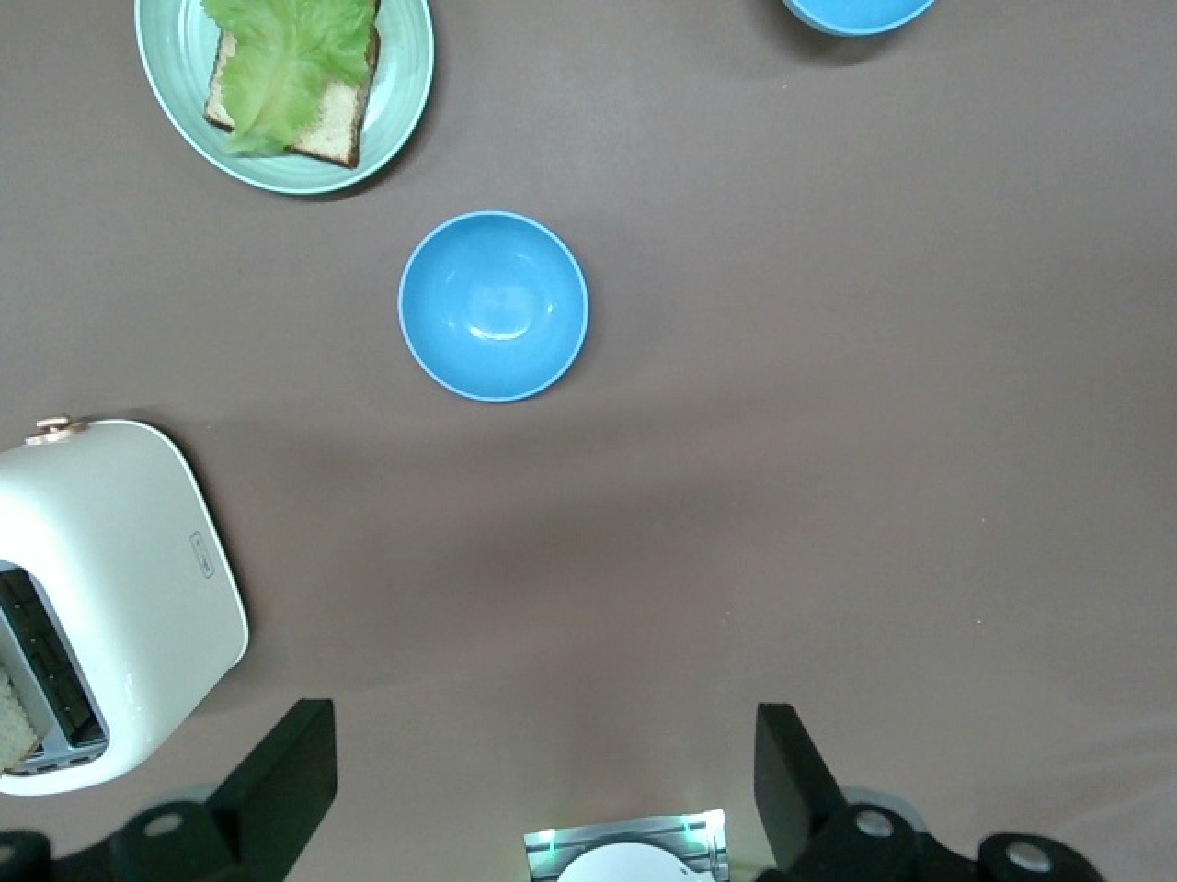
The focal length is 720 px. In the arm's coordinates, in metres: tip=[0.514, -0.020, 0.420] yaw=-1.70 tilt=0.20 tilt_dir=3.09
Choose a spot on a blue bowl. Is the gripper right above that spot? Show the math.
Blue bowl: at (491, 289)
Where the gripper would land: (571, 375)
Gap right in the picture: about -0.060 m
Gap up in the picture: about 0.070 m
Picture right, in the arm's axes = (cos(yaw), sin(yaw)) = (cos(-1.70), sin(-1.70)) = (-0.129, -0.992)
Picture up, in the arm's axes = (-sin(yaw), cos(yaw)) = (0.992, -0.129)
Move = gap right * picture right + gap up * picture up = -0.060 * (-0.129, -0.992) + 0.070 * (0.992, -0.129) = (0.077, 0.050) m
Target = tip + move = (0.514, -0.020) + (0.077, 0.050) = (0.591, 0.030) m
Distance to move = sqrt(0.077^2 + 0.050^2) = 0.092 m
Lined up (within 0.02 m)? 0.092 >= 0.02, so no
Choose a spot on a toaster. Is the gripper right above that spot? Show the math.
Toaster: at (124, 625)
Where the gripper would land: (571, 375)
Gap right in the picture: about -0.297 m
Gap up in the picture: about -0.132 m
Picture right, in the arm's axes = (cos(yaw), sin(yaw)) = (cos(-1.70), sin(-1.70)) = (-0.129, -0.992)
Picture up, in the arm's axes = (-sin(yaw), cos(yaw)) = (0.992, -0.129)
Move = gap right * picture right + gap up * picture up = -0.297 * (-0.129, -0.992) + (-0.132) * (0.992, -0.129) = (-0.093, 0.312) m
Target = tip + move = (0.514, -0.020) + (-0.093, 0.312) = (0.421, 0.292) m
Distance to move = sqrt((-0.093)^2 + 0.312^2) = 0.326 m
Lined up (within 0.02 m)? 0.326 >= 0.02, so no
